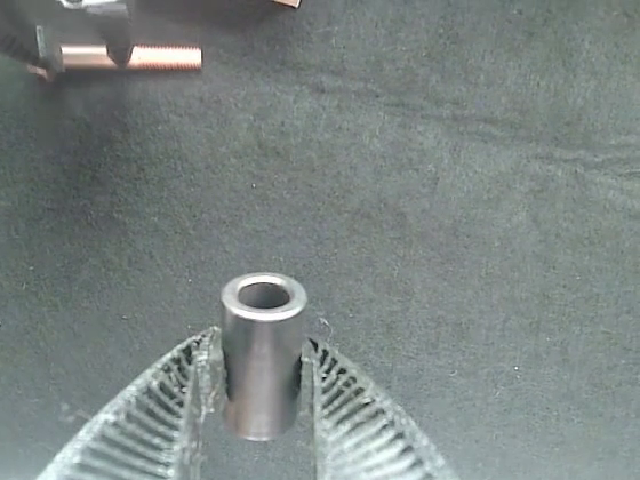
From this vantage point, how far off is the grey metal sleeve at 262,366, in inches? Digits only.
4.7
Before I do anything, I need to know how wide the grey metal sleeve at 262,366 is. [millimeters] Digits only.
18
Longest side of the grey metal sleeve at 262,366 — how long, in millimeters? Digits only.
42
